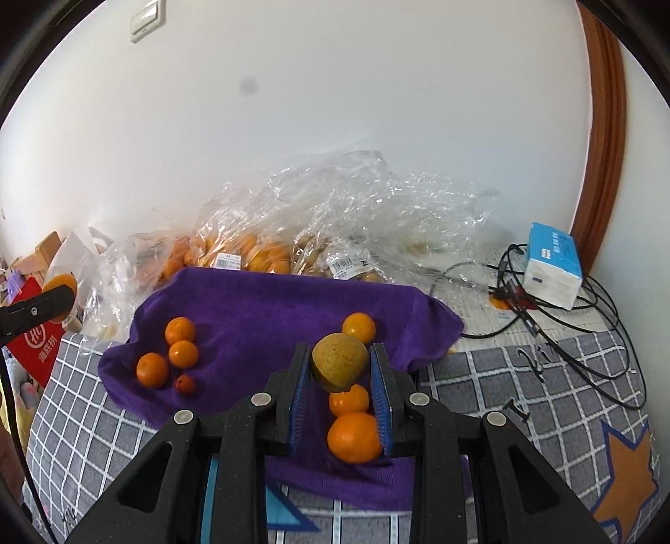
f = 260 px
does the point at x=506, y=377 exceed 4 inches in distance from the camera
yes
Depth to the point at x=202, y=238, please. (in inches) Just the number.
14.6
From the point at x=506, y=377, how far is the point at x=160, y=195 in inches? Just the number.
24.6
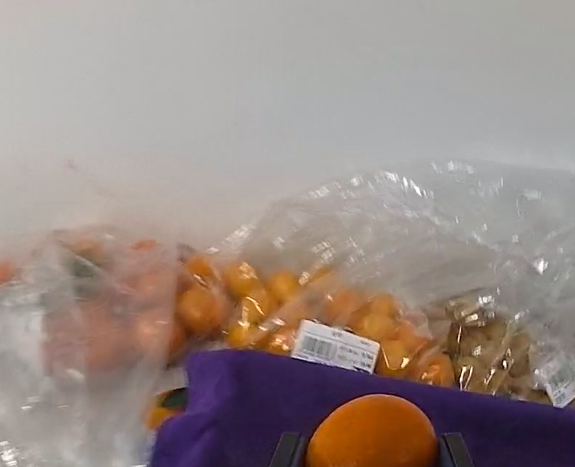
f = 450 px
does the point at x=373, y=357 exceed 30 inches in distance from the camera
no
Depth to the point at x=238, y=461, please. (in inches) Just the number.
8.8
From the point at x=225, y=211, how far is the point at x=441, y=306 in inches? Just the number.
7.6
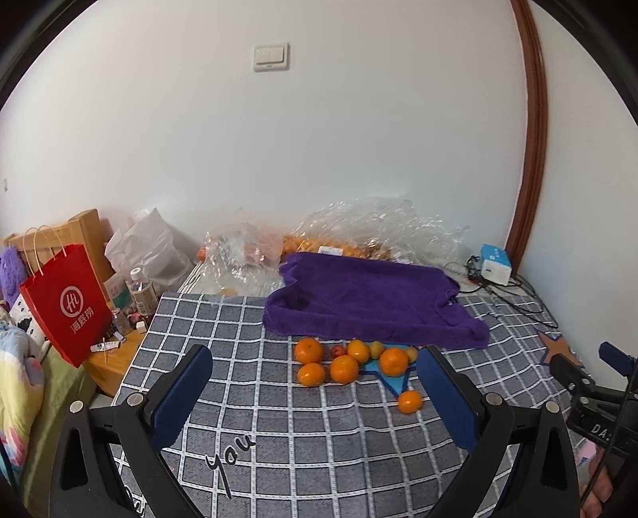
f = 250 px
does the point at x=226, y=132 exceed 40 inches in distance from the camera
no
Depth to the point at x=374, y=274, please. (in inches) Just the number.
20.9
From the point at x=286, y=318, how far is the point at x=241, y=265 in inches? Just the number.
7.1
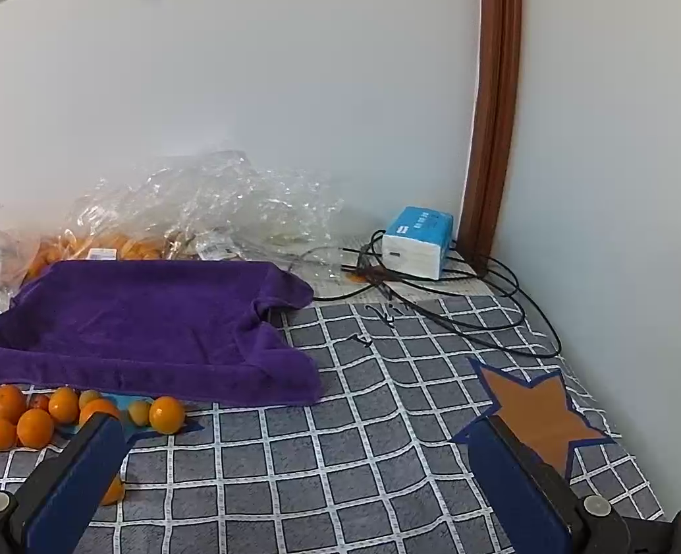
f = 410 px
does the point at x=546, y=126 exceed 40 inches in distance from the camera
no
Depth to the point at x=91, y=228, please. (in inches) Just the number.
21.4
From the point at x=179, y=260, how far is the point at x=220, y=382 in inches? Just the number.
9.0
